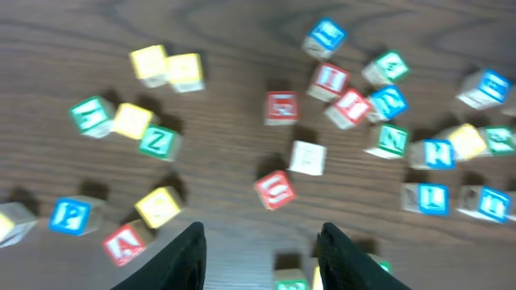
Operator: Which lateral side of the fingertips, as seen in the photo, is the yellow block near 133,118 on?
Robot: Left.
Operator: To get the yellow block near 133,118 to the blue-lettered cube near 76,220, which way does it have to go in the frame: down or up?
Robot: Down.
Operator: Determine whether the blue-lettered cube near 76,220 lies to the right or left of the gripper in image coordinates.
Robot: Left.
